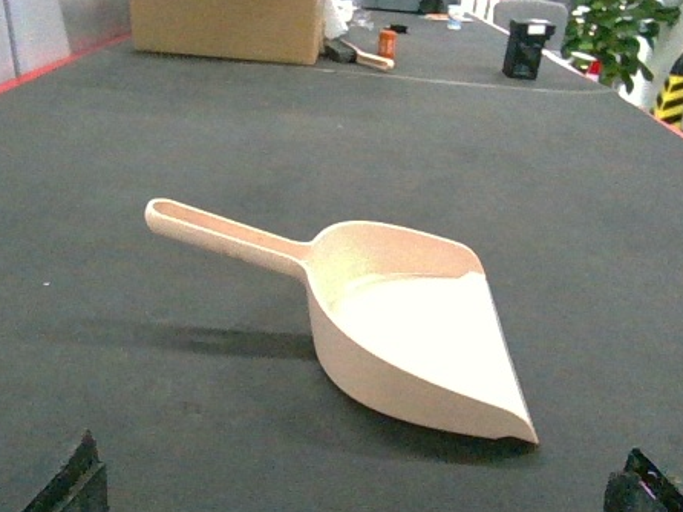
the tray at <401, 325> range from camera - 51 cm
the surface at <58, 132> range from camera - 93 cm
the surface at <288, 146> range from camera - 95 cm
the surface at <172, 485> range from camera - 35 cm
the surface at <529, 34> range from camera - 160 cm
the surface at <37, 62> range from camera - 132 cm
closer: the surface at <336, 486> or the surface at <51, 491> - the surface at <51, 491>
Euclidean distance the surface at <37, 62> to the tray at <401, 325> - 118 cm
